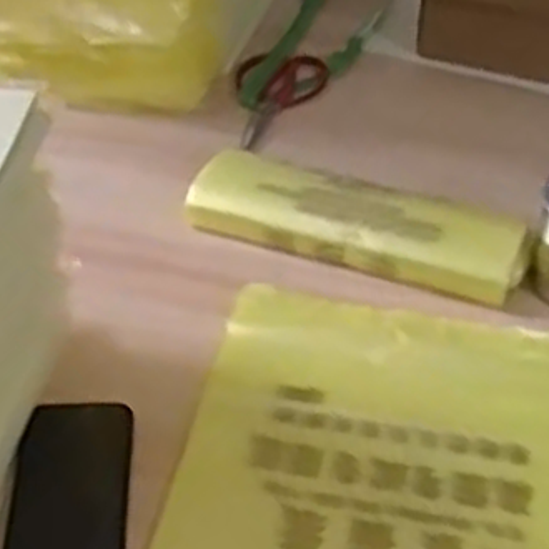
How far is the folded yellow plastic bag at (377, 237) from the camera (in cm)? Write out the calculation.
Edge pixels: (192, 181), (526, 267)
Actual span ≈ 31.6 cm
Apparent span = √((526 − 192)² + (267 − 181)²) = 345 px
Focal length ≈ 1110 px
Depth = focal length × actual span / apparent span = 1110 × 31.6 / 345 = 101.7 cm
